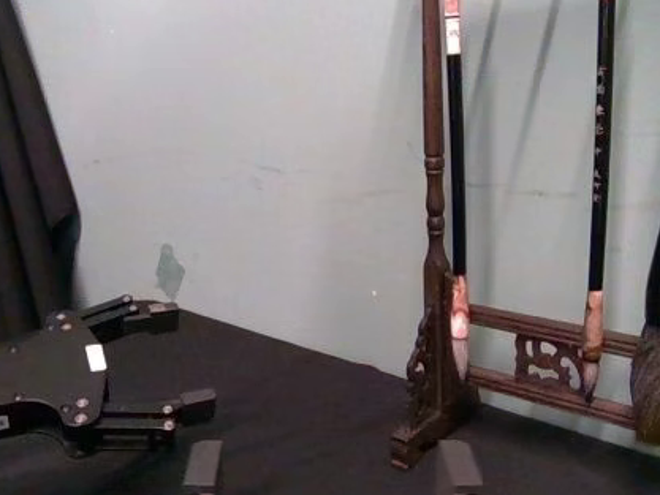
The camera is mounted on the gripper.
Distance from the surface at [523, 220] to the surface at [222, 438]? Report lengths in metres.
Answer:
0.277
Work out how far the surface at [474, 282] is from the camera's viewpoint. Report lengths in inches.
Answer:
19.0
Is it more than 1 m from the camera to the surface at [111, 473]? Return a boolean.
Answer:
False
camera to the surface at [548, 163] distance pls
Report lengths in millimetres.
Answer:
423
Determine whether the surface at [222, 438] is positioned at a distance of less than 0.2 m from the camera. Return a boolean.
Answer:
False
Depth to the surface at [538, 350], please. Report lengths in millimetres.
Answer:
396
